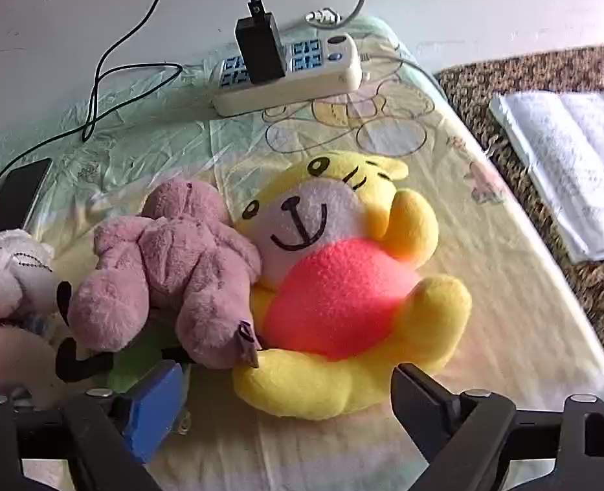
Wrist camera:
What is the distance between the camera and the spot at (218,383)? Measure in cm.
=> approximately 30.7 cm
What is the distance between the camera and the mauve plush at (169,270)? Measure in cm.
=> approximately 25.4 cm
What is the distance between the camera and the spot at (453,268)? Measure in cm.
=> approximately 33.0 cm
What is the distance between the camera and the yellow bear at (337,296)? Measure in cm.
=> approximately 25.3 cm
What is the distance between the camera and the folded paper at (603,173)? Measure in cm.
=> approximately 50.2 cm
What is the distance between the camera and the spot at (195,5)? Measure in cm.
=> approximately 58.7 cm
